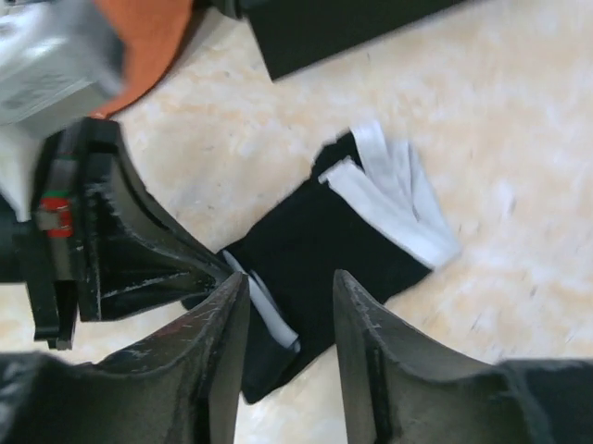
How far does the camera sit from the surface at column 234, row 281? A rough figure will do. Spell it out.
five inches

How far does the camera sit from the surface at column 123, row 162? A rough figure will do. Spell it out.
seven inches

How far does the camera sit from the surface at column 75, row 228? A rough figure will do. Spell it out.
six inches

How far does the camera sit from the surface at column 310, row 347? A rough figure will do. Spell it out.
ten inches

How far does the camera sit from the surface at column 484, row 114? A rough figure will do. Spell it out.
eleven inches

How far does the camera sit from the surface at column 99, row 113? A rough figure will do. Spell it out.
fourteen inches

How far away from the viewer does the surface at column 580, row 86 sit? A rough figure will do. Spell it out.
eleven inches

